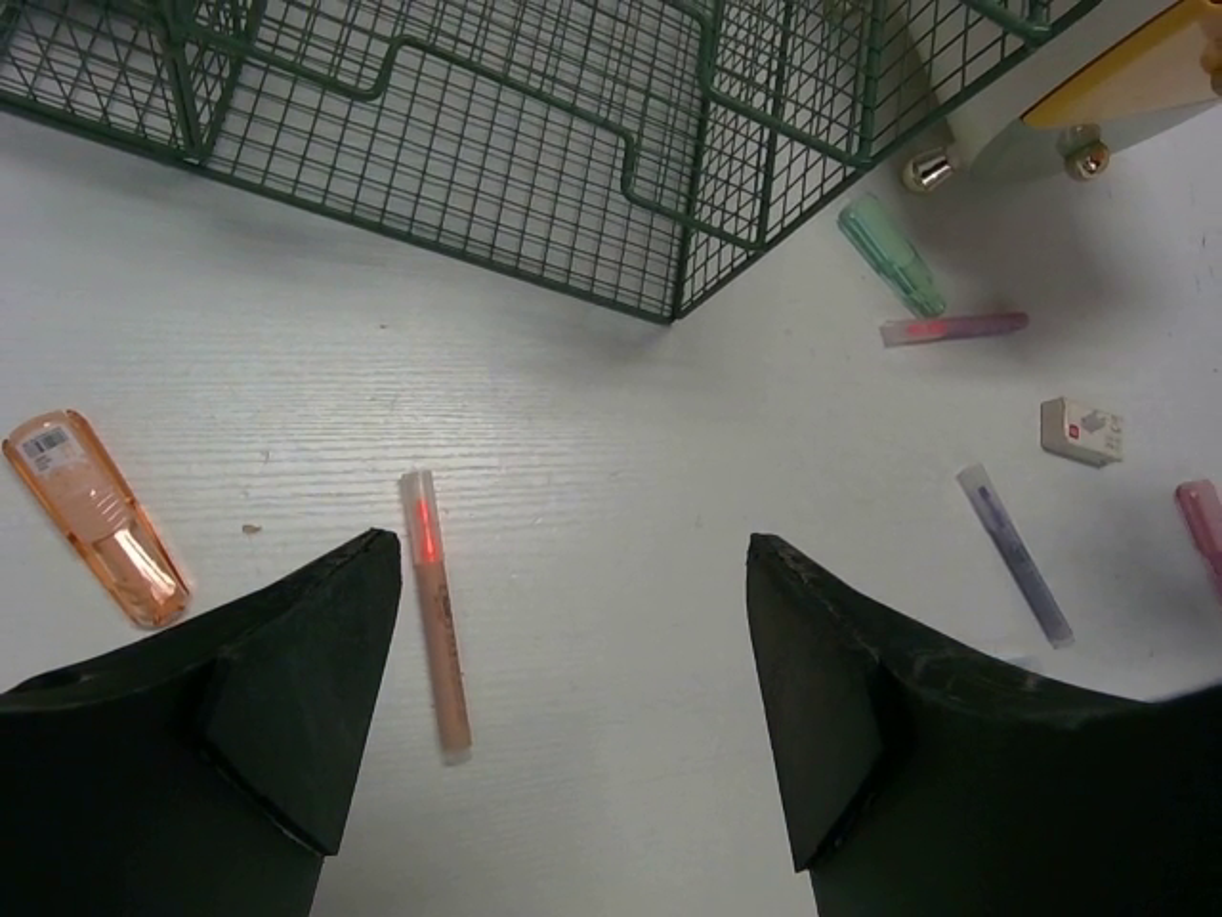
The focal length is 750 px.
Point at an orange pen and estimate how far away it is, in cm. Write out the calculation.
Pixel: (436, 612)
Endpoints: (413, 473), (460, 761)
Size in pixels = √((460 - 413)² + (761 - 473)²) = 292 px
Actual size ≈ 12.0 cm
Distance = focal length × actual size / size in pixels = 750 × 12.0 / 292 = 30.8 cm
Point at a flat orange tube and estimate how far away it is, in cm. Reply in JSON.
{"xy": [98, 516], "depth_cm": 26.6}
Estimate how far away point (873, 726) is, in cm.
8.0
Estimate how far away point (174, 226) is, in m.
0.303
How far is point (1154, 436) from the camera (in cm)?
51.1
